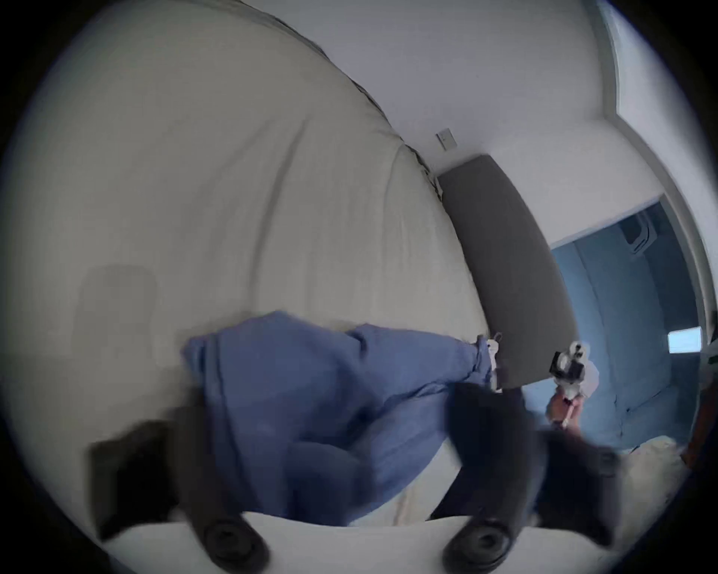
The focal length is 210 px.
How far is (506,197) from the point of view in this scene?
3.349 ft

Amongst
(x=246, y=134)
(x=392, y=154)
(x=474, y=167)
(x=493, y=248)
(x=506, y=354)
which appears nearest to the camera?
(x=246, y=134)

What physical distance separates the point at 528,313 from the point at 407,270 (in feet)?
3.124

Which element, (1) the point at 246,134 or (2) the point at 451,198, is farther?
(2) the point at 451,198

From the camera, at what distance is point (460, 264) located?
819 mm

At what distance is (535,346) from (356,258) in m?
1.078

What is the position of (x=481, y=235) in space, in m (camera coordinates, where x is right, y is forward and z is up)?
(0.716, 1.089, 0.303)

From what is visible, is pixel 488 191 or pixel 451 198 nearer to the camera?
pixel 488 191

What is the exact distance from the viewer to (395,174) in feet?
1.546

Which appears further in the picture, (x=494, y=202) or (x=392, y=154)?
(x=494, y=202)

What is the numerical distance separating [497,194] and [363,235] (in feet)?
4.281

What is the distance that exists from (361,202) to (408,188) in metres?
0.347

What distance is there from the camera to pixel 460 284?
0.655 metres

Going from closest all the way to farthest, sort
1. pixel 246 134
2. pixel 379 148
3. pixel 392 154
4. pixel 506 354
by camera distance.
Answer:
1. pixel 246 134
2. pixel 379 148
3. pixel 392 154
4. pixel 506 354

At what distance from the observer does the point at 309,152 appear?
0.199 meters

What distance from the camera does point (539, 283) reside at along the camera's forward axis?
826mm

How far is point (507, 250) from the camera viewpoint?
973 mm

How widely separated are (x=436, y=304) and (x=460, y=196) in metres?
1.200

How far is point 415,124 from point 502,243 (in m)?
0.876

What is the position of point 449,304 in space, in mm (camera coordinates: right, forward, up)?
(204, 453, -39)

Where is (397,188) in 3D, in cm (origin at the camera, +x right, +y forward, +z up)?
(8.5, 43.5, 22.0)

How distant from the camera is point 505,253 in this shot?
3.199 feet

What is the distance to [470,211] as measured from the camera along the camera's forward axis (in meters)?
1.164
